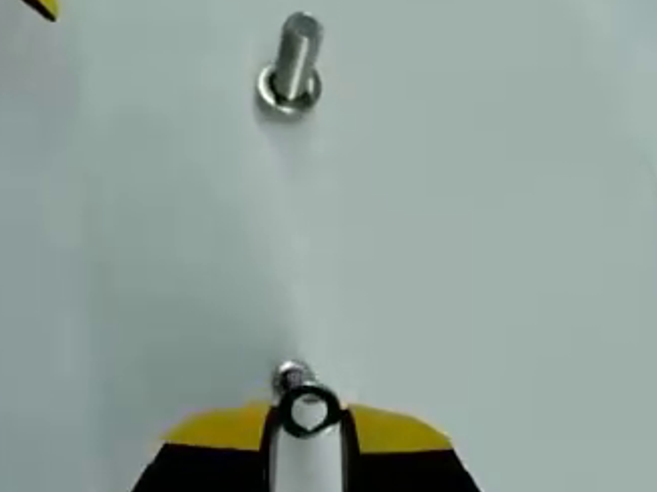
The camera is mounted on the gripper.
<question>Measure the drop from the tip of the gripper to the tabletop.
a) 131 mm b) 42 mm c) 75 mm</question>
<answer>c</answer>
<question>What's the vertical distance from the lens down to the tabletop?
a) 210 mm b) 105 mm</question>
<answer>a</answer>
